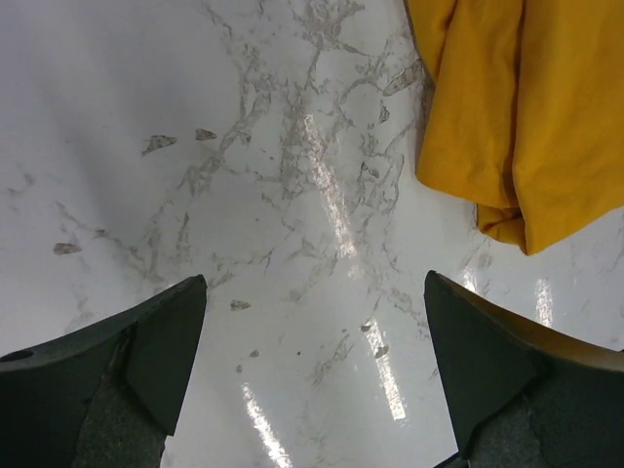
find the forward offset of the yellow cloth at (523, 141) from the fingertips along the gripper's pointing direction Roughly 8.2 cm
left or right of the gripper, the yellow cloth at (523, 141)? Right
